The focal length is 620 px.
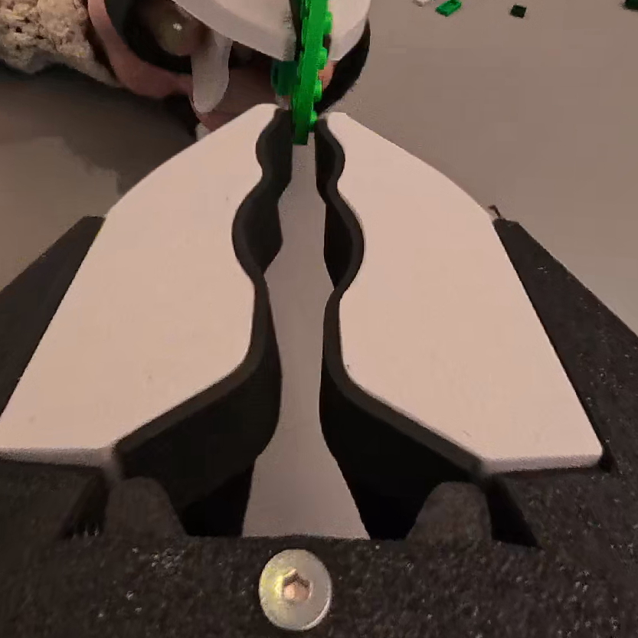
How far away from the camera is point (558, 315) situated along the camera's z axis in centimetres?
8.2

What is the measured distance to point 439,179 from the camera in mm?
102

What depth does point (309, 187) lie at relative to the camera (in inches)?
10.08

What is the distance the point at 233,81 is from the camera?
0.207 metres

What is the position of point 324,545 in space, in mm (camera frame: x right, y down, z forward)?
(0, 18, 59)

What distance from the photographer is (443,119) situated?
0.284 m

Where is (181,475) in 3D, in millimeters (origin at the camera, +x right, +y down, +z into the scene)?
(-15, 16, 74)

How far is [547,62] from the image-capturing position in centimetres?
31.3

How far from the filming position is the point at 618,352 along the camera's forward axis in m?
0.079

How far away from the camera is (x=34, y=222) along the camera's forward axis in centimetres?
23.5

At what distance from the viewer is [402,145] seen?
273 millimetres
